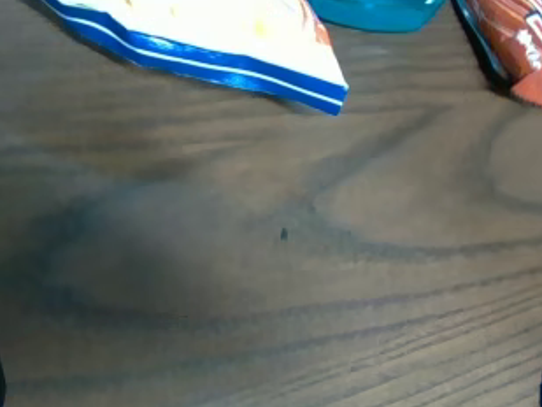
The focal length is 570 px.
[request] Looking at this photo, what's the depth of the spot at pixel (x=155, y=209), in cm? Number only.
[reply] 22.6
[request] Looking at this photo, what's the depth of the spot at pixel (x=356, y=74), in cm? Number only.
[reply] 27.8
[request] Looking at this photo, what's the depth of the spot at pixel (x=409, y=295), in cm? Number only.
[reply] 24.8
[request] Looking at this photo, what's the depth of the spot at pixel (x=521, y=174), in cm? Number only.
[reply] 28.9
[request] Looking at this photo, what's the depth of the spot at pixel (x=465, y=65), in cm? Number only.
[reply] 30.2
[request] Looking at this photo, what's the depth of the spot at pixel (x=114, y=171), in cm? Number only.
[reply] 22.6
